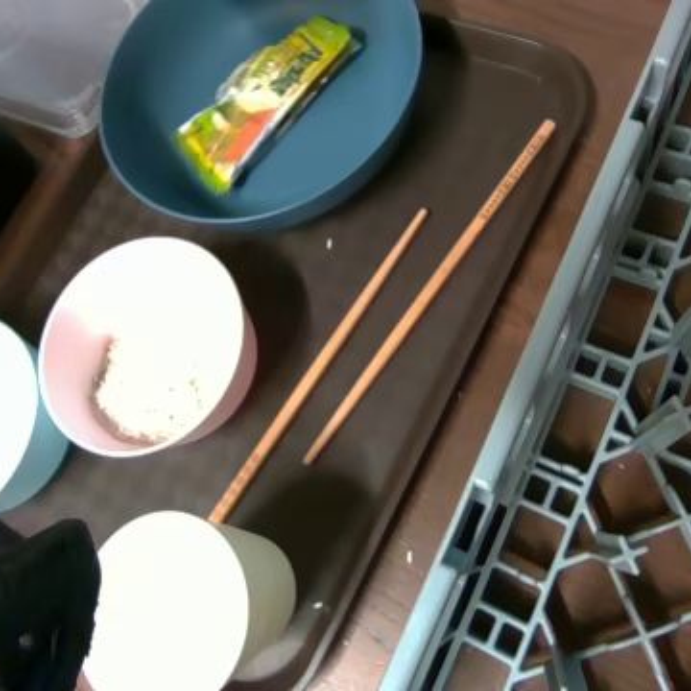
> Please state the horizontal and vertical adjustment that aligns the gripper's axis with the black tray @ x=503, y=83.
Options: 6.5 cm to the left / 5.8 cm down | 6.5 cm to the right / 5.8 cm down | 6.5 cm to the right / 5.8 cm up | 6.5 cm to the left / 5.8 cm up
6.5 cm to the right / 5.8 cm up
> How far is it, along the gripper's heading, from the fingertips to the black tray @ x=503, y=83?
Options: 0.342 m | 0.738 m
0.342 m
